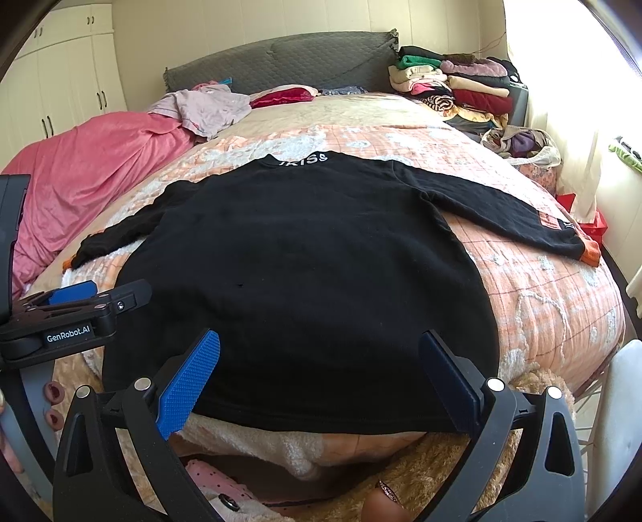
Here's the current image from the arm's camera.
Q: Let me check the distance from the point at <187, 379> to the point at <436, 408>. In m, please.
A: ~0.184 m
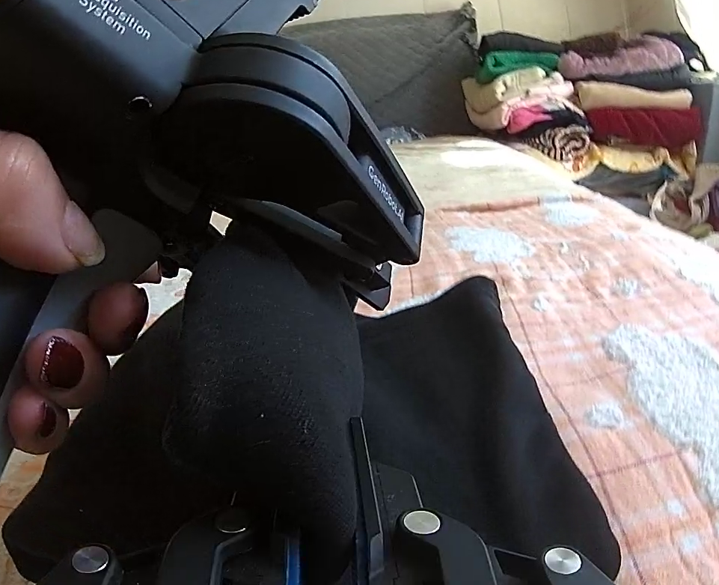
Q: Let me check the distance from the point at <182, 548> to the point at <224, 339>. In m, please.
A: ~0.038 m
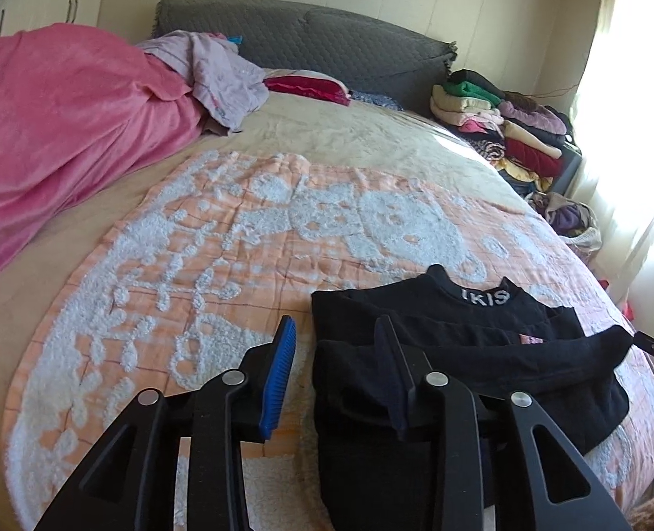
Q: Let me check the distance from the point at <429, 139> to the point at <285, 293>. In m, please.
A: ~1.063 m
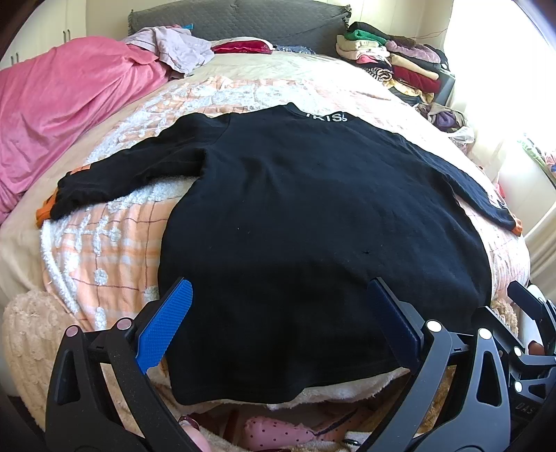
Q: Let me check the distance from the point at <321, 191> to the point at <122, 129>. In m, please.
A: ~0.421 m
